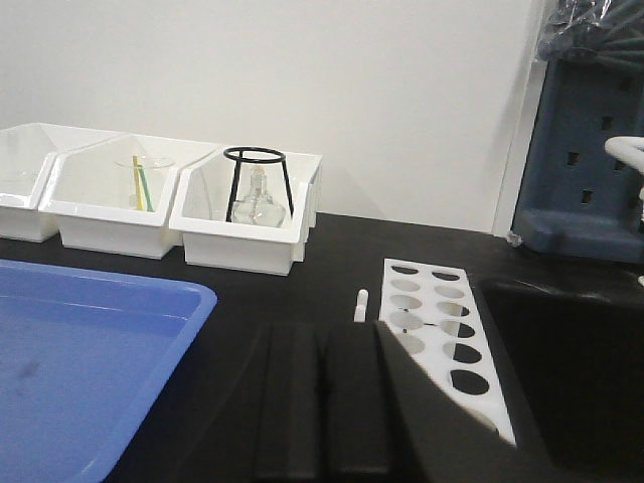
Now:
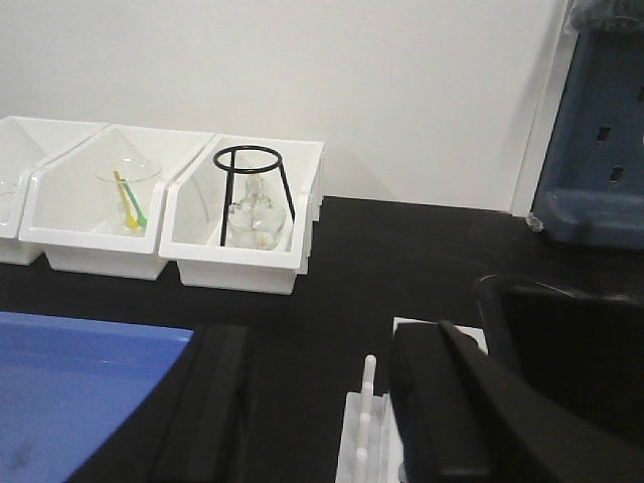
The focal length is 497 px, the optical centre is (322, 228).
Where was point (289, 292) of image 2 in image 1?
[286, 273]
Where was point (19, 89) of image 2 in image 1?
[46, 103]
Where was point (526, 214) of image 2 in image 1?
[506, 233]
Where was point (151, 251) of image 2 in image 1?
[161, 223]
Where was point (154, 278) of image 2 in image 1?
[159, 257]
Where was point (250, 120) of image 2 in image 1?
[255, 138]
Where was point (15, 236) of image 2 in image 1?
[35, 208]
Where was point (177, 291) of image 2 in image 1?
[181, 266]
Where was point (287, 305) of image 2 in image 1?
[283, 282]
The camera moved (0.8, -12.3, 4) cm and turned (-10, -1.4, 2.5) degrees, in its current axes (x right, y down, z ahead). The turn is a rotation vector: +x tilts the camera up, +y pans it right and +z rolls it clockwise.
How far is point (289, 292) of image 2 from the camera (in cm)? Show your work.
In image 1: (286, 273)
Lens distortion: small
With the camera's turn undone = (286, 273) rotated by (10, 1.4, -2.5) degrees = (298, 187)
Parallax in y = 187 - 292 = -105 px
Pixels from centre = 187 - 228 = -41 px
Depth = (focal length * move down - pixels from centre * move ahead) / parallax = (497 * (-12.3) - (-41) * 4) / (-105) = (-6113.1 - (-164)) / (-105) = -5949.1 / (-105) = 56.7 cm
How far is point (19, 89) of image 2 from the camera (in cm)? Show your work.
In image 1: (46, 103)
Lens distortion: small
With the camera's turn undone = (46, 103) rotated by (10, 1.4, -2.5) degrees = (39, 21)
Parallax in y = 21 - 89 = -68 px
Pixels from centre = 21 - 228 = -207 px
Depth = (focal length * move down - pixels from centre * move ahead) / parallax = (497 * (-12.3) - (-207) * 4) / (-68) = (-6113.1 - (-828)) / (-68) = -5285.1 / (-68) = 77.7 cm
